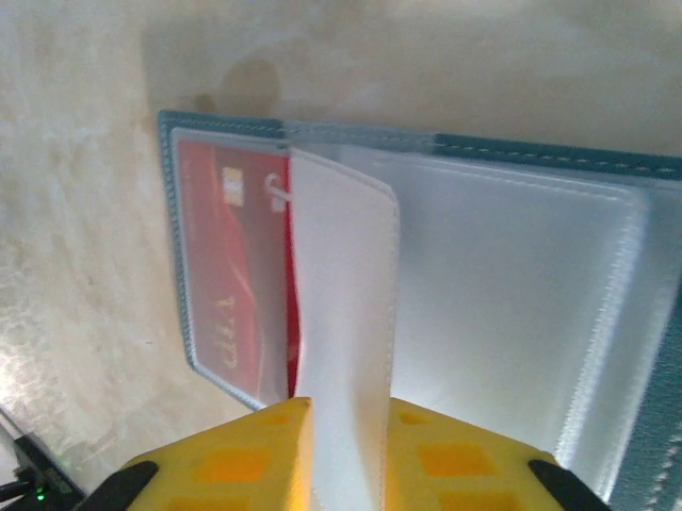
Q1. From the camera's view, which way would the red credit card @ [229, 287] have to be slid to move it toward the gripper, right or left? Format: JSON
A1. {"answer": "right"}

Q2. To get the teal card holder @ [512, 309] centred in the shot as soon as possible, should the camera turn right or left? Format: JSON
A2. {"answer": "right"}

